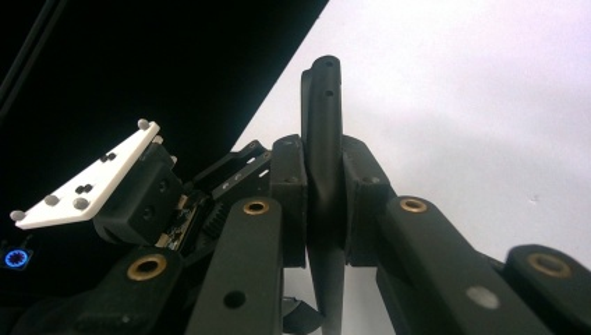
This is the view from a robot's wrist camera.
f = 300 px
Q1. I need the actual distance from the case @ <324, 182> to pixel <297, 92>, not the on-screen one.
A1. 0.374 m.

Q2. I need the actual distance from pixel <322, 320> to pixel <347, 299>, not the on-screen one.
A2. 0.161 m.

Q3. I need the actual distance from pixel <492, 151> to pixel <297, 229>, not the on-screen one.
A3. 0.204 m.

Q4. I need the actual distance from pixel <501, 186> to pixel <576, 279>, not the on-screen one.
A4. 0.181 m.

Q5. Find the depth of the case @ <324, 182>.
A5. 0.089 m.

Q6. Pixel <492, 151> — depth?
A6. 0.222 m.

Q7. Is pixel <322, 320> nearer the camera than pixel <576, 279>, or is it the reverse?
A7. Pixel <576, 279>.

